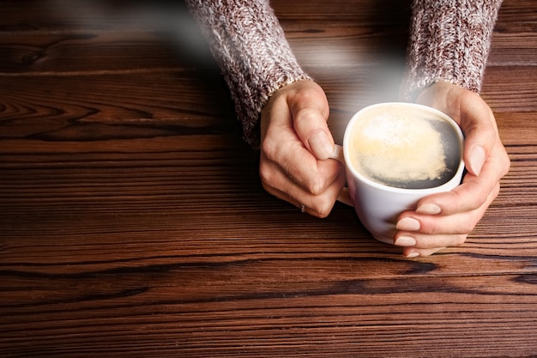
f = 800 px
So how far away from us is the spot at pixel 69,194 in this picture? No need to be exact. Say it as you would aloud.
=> Sixty-nine centimetres.
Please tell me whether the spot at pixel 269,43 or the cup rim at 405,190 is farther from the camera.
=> The spot at pixel 269,43.
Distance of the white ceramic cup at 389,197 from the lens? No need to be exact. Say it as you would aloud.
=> Fifty-four centimetres.
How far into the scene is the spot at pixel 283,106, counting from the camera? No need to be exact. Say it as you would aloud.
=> Sixty-four centimetres.
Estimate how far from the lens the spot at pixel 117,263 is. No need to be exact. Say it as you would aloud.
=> Sixty-four centimetres.
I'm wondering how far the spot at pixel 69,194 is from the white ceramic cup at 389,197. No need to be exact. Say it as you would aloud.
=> Twenty-nine centimetres.
